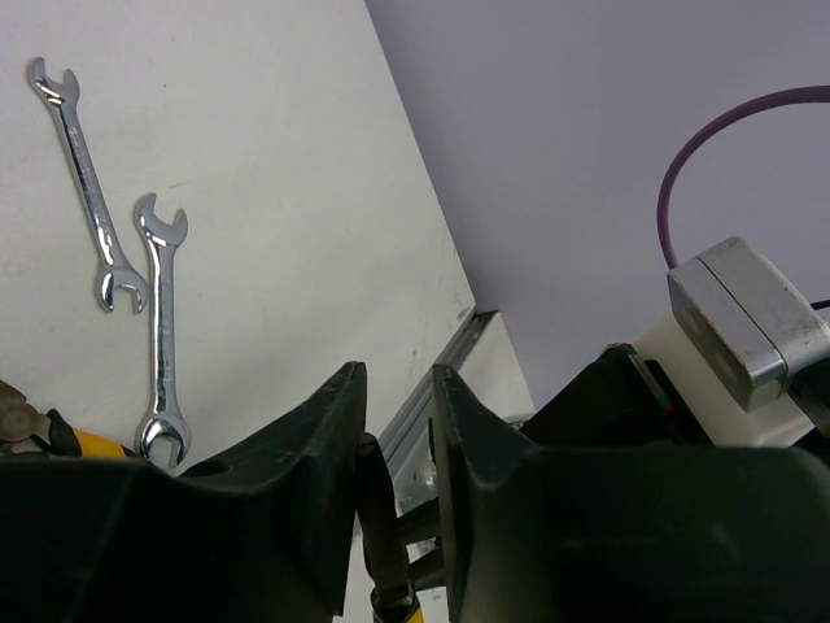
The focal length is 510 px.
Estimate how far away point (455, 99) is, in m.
0.67
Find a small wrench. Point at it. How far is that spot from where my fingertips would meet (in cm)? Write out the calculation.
Where the fingertips would meet: pixel (398, 374), depth ≈ 14.9 cm
Small wrench: pixel (117, 273), depth ≈ 29.4 cm
Forward = object depth - fingertip depth = 29.4 - 14.9 = 14.5 cm
Right of the fingertips ≈ -17.1 cm
Down from the fingertips ≈ -4.3 cm
Straight-line distance = sqrt(forward^2 + right^2 + down^2) = sqrt(14.5^2 + (-17.1)^2 + (-4.3)^2) = 22.8 cm
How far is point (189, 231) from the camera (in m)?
0.34
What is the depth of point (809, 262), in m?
0.59
